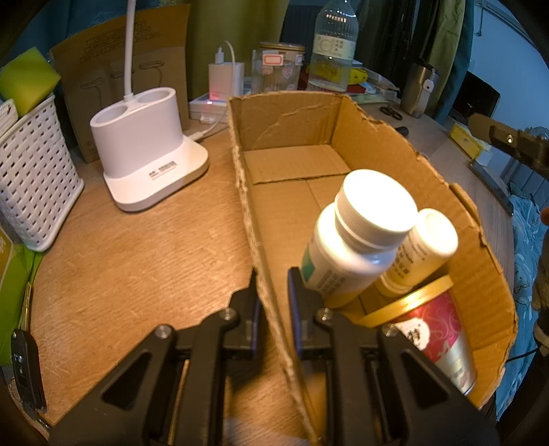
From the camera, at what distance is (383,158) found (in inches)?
6.13

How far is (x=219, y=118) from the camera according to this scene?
255 mm

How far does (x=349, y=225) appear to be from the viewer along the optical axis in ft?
0.233

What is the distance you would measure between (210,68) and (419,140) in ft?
1.288

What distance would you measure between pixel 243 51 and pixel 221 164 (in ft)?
0.916

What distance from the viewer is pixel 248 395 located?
3.36 inches

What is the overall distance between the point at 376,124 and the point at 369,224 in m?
0.137

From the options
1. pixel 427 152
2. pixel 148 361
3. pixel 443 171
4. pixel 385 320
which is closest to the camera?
pixel 148 361

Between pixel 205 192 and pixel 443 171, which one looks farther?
pixel 443 171

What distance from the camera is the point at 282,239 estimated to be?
15.1 centimetres

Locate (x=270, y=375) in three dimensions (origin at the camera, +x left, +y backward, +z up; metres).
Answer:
(0.001, -0.094, -0.085)

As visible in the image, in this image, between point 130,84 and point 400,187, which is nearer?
point 400,187

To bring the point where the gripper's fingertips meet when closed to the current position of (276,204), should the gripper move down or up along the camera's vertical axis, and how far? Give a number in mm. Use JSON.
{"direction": "up", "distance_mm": 48}

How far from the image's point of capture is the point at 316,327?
72 mm

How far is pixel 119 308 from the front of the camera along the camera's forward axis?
10.3cm

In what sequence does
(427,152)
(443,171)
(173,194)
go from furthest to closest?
(427,152), (443,171), (173,194)

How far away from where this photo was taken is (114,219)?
0.476 ft

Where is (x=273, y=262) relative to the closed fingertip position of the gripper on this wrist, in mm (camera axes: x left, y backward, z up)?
(-1, -8, 8)

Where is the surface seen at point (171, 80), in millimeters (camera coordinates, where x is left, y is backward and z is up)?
(120, -186, 167)

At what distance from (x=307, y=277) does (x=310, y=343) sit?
0.127 feet

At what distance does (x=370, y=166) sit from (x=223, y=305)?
166mm

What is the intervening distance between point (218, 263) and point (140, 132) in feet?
0.444

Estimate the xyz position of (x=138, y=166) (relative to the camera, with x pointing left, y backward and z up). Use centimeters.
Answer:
(12.7, -16.6, 5.3)

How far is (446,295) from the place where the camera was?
68 millimetres

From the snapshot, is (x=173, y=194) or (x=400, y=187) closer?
(x=400, y=187)

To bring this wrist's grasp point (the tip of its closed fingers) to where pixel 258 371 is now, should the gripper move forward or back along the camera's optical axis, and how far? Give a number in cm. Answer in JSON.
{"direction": "back", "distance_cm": 3.5}

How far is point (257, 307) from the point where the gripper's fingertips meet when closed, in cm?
4.8
